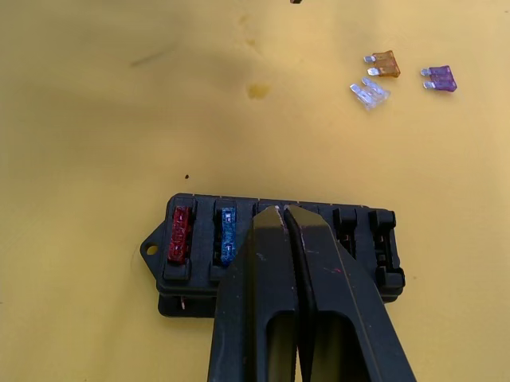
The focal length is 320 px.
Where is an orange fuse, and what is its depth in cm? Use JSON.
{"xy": [384, 63], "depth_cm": 19.2}
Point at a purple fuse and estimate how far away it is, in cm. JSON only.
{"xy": [438, 77], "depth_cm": 19.5}
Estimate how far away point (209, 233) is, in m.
0.12
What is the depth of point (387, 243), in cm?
12.2
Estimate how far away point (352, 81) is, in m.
0.18
